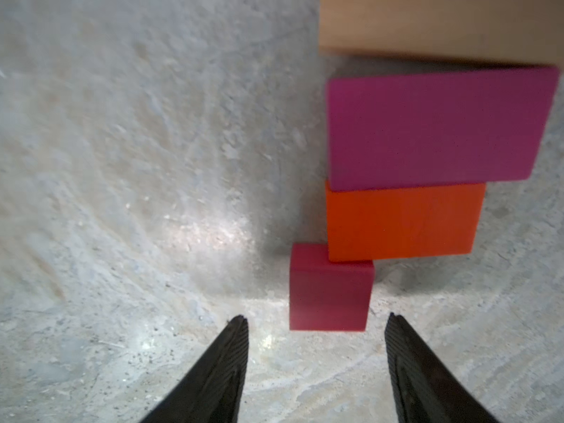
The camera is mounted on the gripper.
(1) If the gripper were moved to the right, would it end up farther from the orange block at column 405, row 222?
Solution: no
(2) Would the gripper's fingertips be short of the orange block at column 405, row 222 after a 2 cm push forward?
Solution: no
